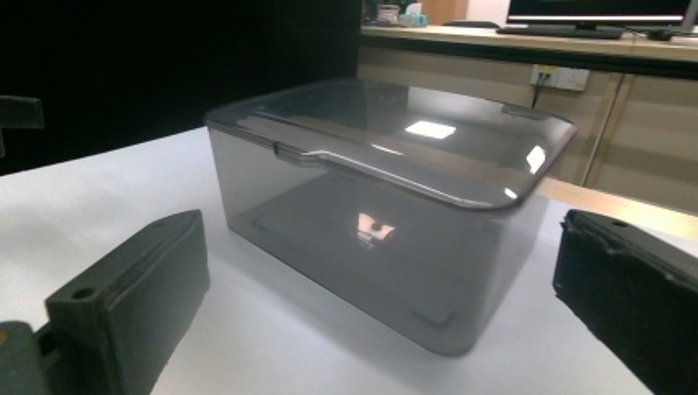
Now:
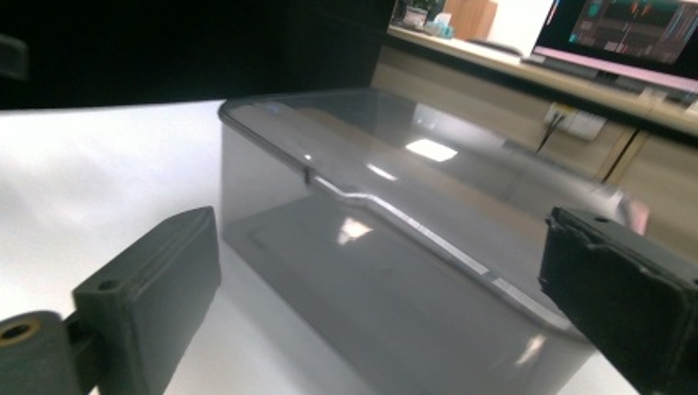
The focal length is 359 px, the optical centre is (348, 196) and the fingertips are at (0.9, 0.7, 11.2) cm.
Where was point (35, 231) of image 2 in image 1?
[75, 252]
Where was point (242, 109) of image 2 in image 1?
[223, 111]
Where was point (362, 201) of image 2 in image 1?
[321, 156]
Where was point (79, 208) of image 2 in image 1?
[107, 228]
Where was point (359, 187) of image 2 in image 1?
[320, 148]
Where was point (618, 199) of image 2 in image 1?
[567, 127]
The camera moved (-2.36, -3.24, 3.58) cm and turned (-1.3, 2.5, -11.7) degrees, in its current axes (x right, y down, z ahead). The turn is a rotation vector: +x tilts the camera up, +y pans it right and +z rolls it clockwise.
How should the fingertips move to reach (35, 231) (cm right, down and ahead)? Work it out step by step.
Match in image 1: (75, 252)
Lens distortion: small
Corrected for the turn = (75, 252) rotated by (1.3, -2.5, 11.7) degrees = (45, 186)
Shift in y = 186 - 231 = -45 px
Pixels from centre = 186 - 196 = -10 px
Depth = (focal length · move down - pixels from centre · move ahead) / shift = (359 · (-3.24) - (-10) · 3.58) / (-45) = (-1163.16 - (-35.8)) / (-45) = -1127.36 / (-45) = 25.1 cm
Right of the camera ≈ -22.2 cm
Down from the camera ≈ 2.4 cm
Offset = (right, down, depth) - fingertips = (-22.2, 2.4, 25.1) - (0.9, 0.7, 11.2) = (-23.1, 1.7, 13.9) cm
Between the fingers? no
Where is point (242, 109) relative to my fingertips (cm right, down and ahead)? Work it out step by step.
Match in image 1: (223, 111)
Lens distortion: small
Corrected for the turn = (223, 111) rotated by (1.3, -2.5, 11.7) degrees = (226, 75)
Shift in y = 75 - 109 = -34 px
Pixels from centre = 75 - 196 = -121 px
Depth = (focal length · move down - pixels from centre · move ahead) / shift = (359 · (-3.24) - (-121) · 3.58) / (-34) = (-1163.16 - (-433.18)) / (-34) = -729.98 / (-34) = 21.5 cm
Right of the camera = (x - centre x) · depth / focal length = (242 - 348) · 21.5 / 359 = -6.3 cm
Down from the camera = (y - centre y) · depth / focal length = (109 - 196) · 21.5 / 359 = -5.2 cm
Offset = (right, down, depth) - fingertips = (-6.3, -5.2, 21.5) - (0.9, 0.7, 11.2) = (-7.2, -5.9, 10.3) cm
Between the fingers? no
